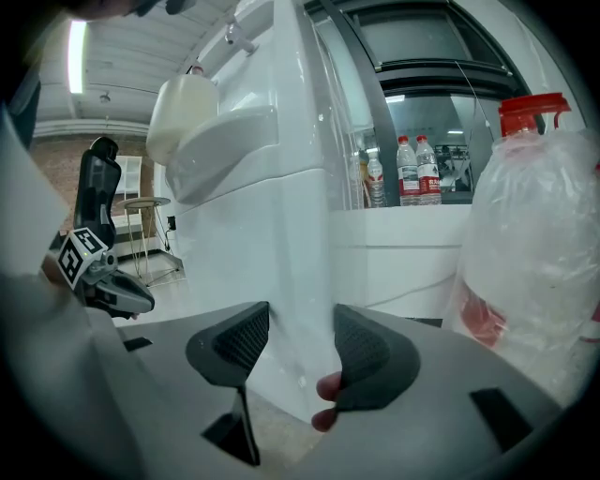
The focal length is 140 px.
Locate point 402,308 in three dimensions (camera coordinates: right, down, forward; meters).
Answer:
(0.258, 0.189, 0.291)

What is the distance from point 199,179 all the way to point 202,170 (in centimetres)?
1.2

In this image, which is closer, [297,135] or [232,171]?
[297,135]

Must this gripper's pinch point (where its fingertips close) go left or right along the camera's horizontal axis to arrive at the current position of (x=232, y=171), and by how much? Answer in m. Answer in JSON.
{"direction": "left", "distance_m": 0.050}

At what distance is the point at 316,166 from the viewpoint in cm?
8.1

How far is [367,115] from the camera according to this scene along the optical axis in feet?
1.779

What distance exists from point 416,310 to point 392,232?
21.0 cm

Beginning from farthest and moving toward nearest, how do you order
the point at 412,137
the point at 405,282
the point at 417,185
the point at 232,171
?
the point at 412,137 > the point at 417,185 > the point at 405,282 > the point at 232,171

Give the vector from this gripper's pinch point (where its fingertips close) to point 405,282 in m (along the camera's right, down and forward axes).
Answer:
(0.259, 0.063, 0.181)

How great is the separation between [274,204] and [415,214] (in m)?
0.331

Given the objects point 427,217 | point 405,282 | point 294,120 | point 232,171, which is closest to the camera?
point 294,120

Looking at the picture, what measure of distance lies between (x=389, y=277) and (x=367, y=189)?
0.340 m

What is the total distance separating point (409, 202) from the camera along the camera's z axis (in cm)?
36.0

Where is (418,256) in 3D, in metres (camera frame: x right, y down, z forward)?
(0.271, 0.050, 0.270)

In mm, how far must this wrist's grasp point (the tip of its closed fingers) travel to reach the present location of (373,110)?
783

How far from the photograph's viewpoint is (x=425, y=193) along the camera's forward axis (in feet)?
1.081

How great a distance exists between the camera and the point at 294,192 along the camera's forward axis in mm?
89

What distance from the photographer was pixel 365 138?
57.8 cm

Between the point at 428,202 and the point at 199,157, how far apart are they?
1.710ft

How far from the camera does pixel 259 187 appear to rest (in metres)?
0.098

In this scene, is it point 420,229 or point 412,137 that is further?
point 412,137

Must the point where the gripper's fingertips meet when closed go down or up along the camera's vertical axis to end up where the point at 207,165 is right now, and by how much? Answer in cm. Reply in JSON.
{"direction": "up", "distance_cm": 11.5}

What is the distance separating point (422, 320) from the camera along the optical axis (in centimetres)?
26.0

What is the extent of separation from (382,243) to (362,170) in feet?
1.131

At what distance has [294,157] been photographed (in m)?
0.084

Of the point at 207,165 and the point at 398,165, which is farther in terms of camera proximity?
the point at 398,165

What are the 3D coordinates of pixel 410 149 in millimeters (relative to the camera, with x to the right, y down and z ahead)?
(335, -262, 333)
